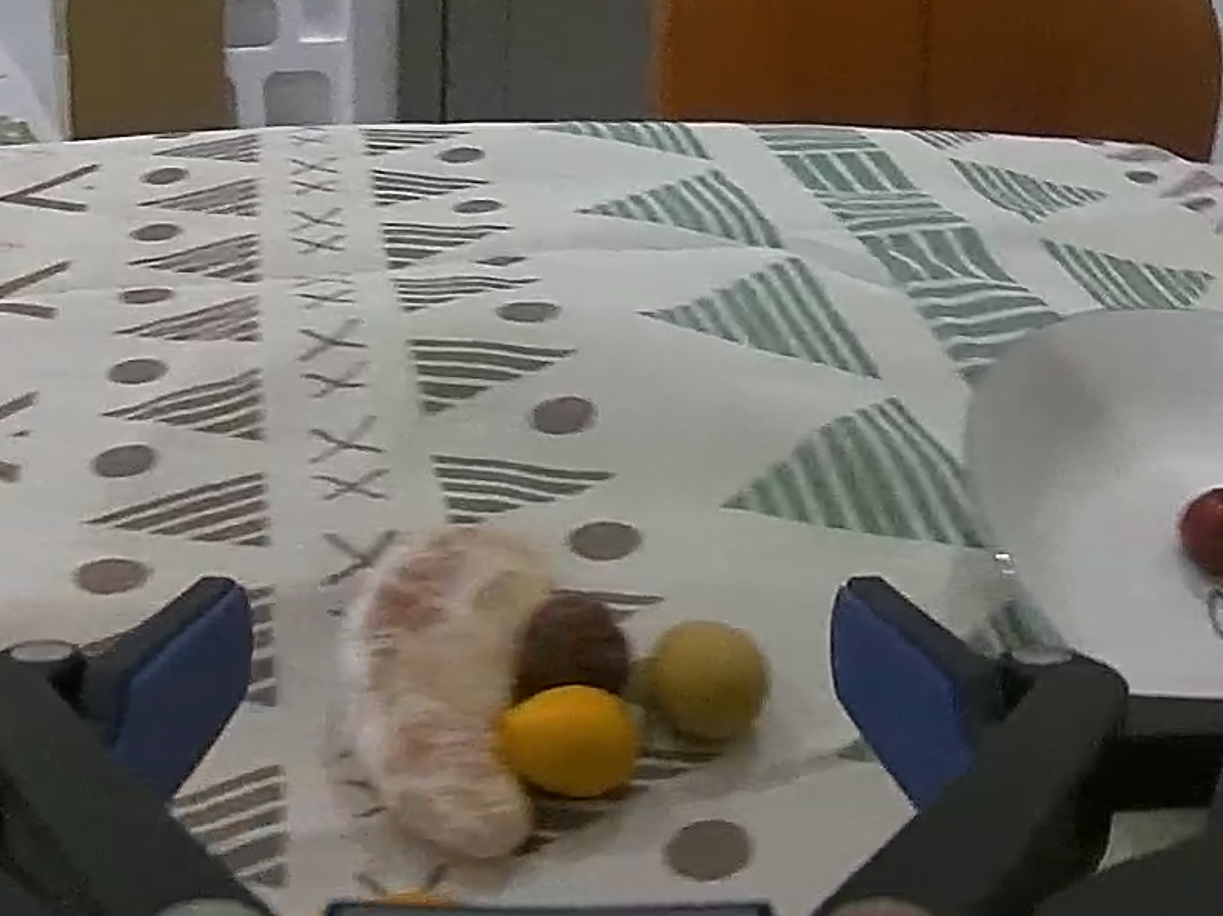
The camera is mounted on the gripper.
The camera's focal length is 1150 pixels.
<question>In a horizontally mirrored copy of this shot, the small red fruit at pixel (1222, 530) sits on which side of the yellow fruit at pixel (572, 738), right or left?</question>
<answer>left</answer>
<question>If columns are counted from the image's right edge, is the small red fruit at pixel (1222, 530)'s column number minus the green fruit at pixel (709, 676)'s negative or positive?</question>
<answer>negative</answer>
